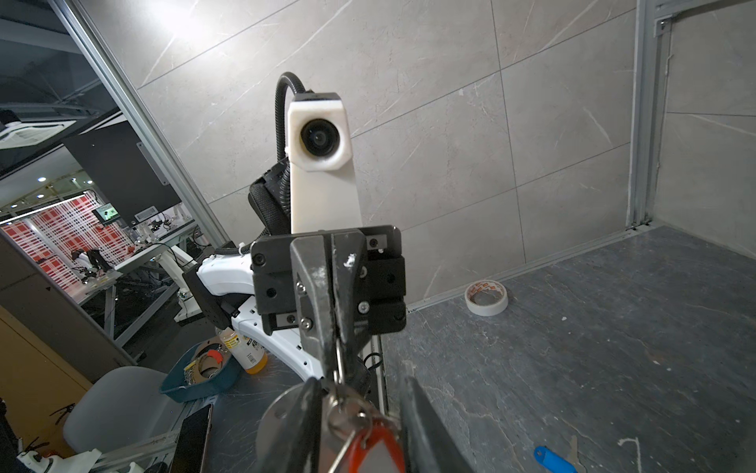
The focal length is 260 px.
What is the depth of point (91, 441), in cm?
77.0
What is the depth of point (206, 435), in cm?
59.3
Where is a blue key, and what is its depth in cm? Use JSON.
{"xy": [552, 459], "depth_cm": 36.3}
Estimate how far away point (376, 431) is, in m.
0.091
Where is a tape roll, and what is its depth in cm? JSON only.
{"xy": [486, 297], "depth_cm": 63.6}
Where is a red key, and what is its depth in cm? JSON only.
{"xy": [376, 446], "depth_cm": 8.9}
